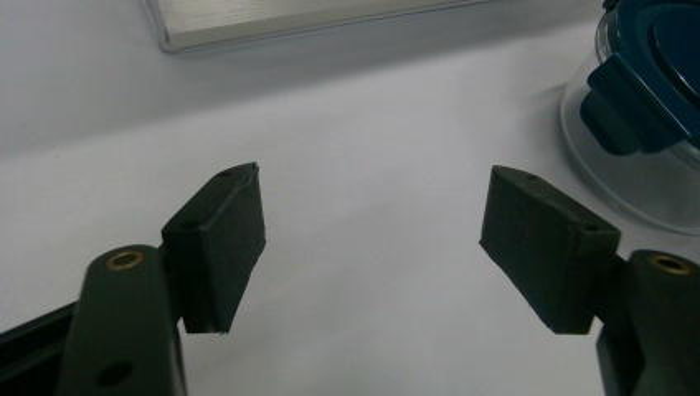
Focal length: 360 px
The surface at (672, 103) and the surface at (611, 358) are 15 cm apart.
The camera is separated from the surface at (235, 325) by 14 cm.
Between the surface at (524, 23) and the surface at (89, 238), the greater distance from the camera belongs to the surface at (524, 23).
